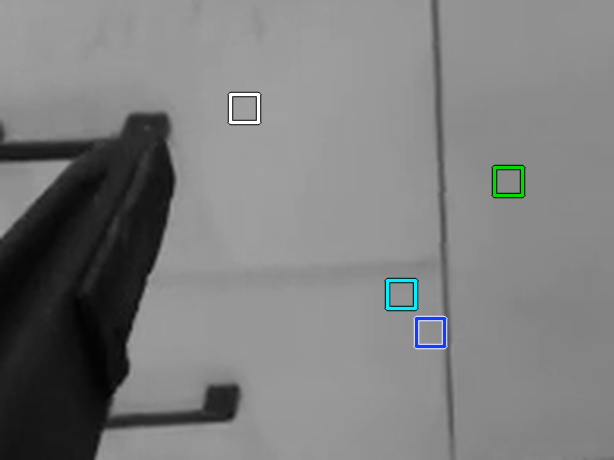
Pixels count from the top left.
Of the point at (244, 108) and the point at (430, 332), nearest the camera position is the point at (244, 108).
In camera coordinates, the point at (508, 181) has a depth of 55.2 cm.
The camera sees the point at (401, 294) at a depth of 61.4 cm.
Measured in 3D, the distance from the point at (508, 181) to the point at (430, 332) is 12.7 cm.
